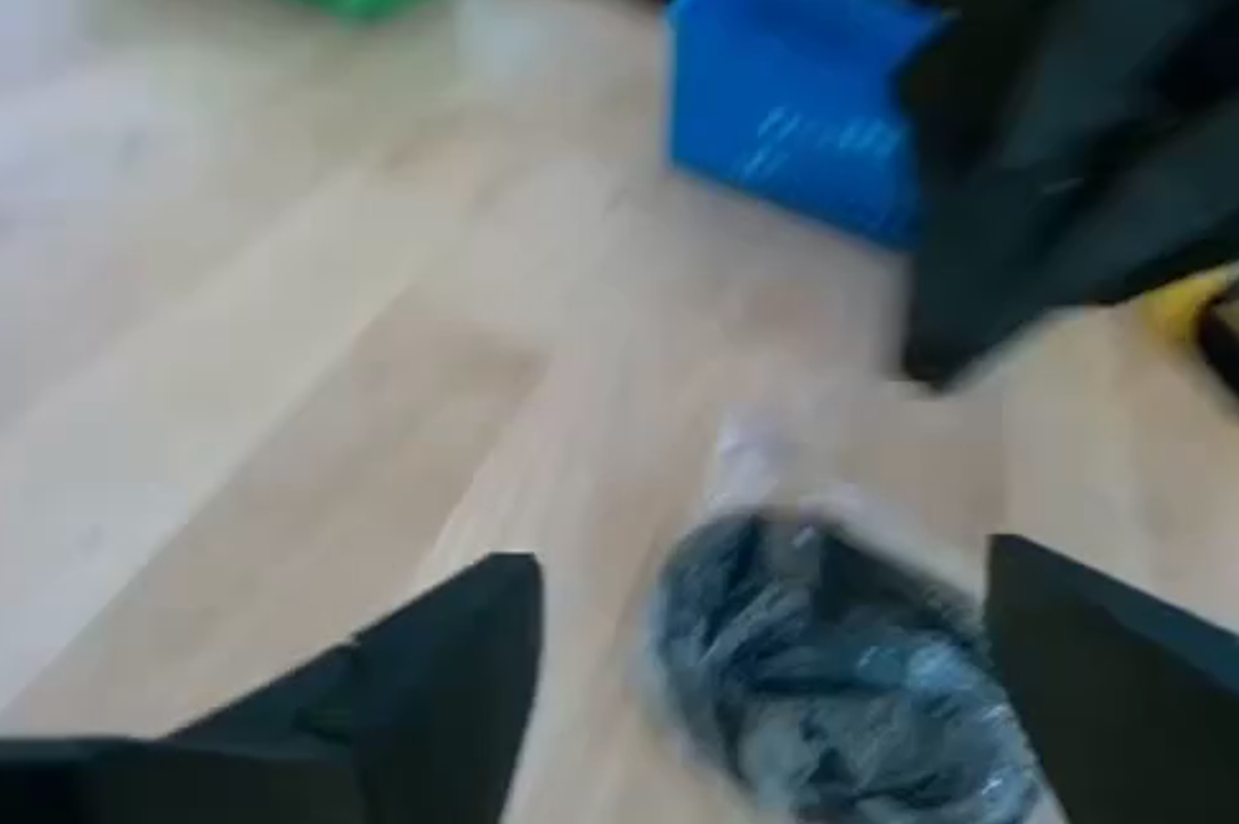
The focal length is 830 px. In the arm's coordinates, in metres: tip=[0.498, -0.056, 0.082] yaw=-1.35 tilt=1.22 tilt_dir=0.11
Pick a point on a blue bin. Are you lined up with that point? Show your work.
Blue bin: pixel (820, 120)
Spot straight below the gripper: (622, 809)
Offset right in the picture ≈ 0.043 m
Offset up in the picture ≈ 0.219 m
Picture right, in the arm's axes = (cos(yaw), sin(yaw)) = (cos(-1.35), sin(-1.35)) = (0.219, -0.976)
Picture up, in the arm's axes = (-sin(yaw), cos(yaw)) = (0.976, 0.219)
Move = offset right × picture right + offset up × picture up = 0.043 × (0.219, -0.976) + 0.219 × (0.976, 0.219) = (0.223, 0.006) m
Goal = tip + move = (0.498, -0.056) + (0.223, 0.006) = (0.721, -0.050) m
Distance to move = √(0.223² + 0.006²) = 0.223 m
Lined up (within 0.02 m)? 0.223 ≥ 0.02, so no
